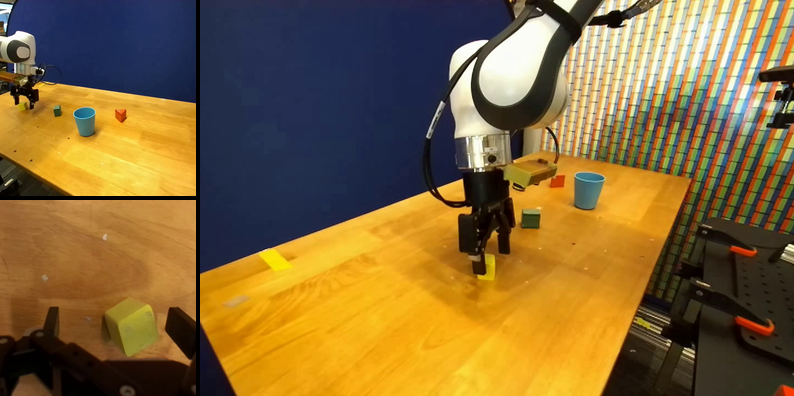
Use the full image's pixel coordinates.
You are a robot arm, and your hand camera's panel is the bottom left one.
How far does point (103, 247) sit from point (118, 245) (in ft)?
0.04

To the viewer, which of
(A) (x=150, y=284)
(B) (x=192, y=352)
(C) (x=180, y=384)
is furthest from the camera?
(A) (x=150, y=284)

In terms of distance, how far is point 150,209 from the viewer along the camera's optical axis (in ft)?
0.59

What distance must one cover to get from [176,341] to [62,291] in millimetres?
97

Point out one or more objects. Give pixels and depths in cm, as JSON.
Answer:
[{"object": "yellow block", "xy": [132, 328], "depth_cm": 16.1}]

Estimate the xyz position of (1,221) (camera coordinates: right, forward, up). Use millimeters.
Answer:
(-75, 149, 59)

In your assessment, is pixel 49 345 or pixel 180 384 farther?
pixel 49 345

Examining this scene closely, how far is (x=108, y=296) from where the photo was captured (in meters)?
0.18

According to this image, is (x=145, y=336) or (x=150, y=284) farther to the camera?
(x=150, y=284)

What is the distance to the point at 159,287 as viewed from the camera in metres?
0.19

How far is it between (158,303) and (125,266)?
1.94 inches

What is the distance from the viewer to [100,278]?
0.18 meters

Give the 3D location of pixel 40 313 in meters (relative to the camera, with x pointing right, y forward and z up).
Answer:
(-0.049, 0.169, -0.014)

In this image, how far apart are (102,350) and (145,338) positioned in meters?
0.04

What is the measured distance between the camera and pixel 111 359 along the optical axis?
193mm

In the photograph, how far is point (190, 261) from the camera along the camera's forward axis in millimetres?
197

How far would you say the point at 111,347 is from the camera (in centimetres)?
19.1

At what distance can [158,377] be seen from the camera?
0.289ft
